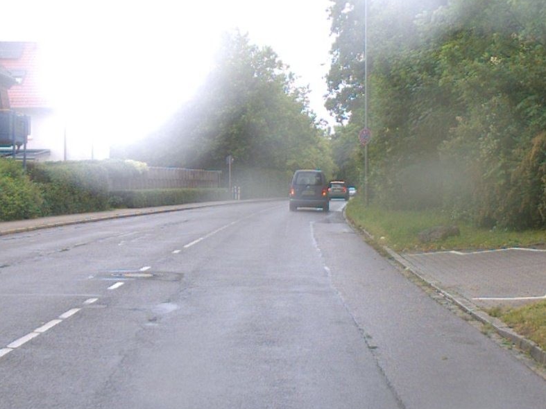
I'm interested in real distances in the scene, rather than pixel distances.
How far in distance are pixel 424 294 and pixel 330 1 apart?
192ft

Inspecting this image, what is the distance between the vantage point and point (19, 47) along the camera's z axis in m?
72.0

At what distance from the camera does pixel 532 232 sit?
74.5 feet

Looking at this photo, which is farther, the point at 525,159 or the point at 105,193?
the point at 105,193

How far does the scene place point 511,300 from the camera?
13802 mm

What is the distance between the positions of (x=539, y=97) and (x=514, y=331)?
1362 centimetres

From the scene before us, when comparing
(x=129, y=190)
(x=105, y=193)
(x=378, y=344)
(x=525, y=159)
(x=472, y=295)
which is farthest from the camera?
(x=129, y=190)

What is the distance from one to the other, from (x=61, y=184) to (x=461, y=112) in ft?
61.8

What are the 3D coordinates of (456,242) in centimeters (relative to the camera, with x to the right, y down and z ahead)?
(369, 74, 2246)

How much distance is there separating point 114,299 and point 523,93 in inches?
511

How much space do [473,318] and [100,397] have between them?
5.64m

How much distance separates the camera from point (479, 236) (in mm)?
23532

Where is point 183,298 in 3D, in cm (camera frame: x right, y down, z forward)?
(-113, 113, 1425)

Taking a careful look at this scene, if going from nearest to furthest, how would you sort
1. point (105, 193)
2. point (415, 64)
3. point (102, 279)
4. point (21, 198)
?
point (102, 279) → point (415, 64) → point (21, 198) → point (105, 193)

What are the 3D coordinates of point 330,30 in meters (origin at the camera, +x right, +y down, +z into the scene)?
(3.63, -10.49, 70.34)

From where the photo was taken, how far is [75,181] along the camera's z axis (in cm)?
4633

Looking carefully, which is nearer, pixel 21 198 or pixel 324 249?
pixel 324 249

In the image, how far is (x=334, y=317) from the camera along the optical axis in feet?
41.5

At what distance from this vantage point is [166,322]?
11853mm

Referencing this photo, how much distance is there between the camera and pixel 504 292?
1463cm

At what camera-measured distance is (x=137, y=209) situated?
55246 mm

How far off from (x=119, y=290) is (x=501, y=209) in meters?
11.0

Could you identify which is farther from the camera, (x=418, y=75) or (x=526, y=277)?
(x=418, y=75)
